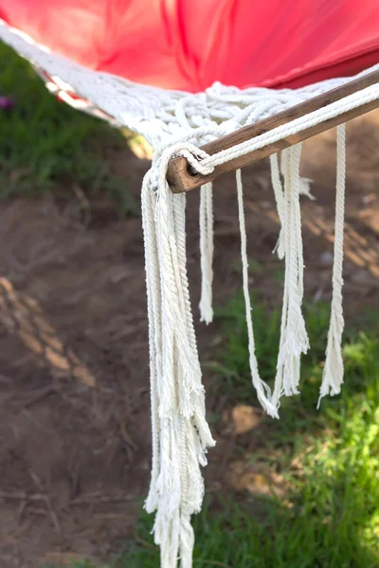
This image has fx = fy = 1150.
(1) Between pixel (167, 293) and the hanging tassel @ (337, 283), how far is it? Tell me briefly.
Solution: 0.25 m or so.
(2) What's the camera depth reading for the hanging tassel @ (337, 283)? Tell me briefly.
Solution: About 1.40 m from the camera.
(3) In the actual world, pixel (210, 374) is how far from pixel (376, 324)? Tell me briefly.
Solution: That's roughly 0.30 m.
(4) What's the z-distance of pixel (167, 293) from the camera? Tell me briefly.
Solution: Pixel (167, 293) sits about 1.25 m away.
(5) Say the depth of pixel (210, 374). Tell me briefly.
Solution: 2.00 m from the camera.
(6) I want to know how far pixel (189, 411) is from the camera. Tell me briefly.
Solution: 1.30 m, roughly.
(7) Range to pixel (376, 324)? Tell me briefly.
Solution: Around 2.01 m.
